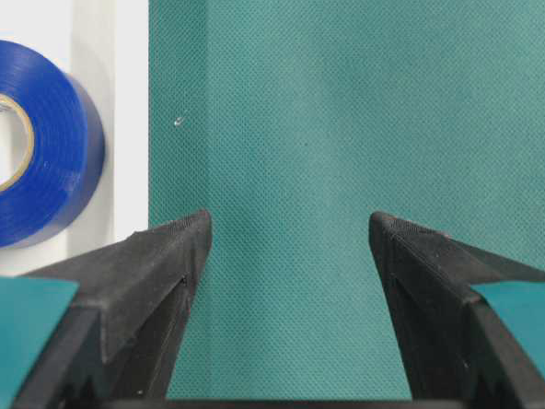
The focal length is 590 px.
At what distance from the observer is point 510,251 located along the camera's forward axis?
21.4 centimetres

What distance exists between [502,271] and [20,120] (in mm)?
194

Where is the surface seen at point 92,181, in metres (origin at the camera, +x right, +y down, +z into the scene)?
(-0.067, -0.008, 0.216)

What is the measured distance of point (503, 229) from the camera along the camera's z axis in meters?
0.214

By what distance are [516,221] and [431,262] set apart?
0.426ft

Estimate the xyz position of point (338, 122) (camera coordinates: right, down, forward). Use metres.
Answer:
(0.025, -0.031, 0.221)

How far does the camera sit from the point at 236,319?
21.6cm

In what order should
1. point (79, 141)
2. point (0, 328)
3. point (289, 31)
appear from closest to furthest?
1. point (0, 328)
2. point (79, 141)
3. point (289, 31)

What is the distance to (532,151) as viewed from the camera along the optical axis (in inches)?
8.53

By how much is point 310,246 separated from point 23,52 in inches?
4.93

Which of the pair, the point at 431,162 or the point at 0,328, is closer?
the point at 0,328

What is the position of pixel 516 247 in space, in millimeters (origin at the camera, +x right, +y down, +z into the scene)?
(89, 16, 214)

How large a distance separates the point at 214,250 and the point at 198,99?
58mm

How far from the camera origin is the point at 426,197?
0.217 meters

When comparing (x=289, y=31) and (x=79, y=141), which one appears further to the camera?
(x=289, y=31)

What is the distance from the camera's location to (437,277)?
0.309ft

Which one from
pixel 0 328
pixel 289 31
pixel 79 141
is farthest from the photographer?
pixel 289 31

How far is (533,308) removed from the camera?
77mm

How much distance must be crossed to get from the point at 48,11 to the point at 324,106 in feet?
0.380

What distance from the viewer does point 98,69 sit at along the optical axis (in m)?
0.227

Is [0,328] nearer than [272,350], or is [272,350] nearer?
[0,328]

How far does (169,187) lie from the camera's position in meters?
0.222

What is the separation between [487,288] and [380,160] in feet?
0.456
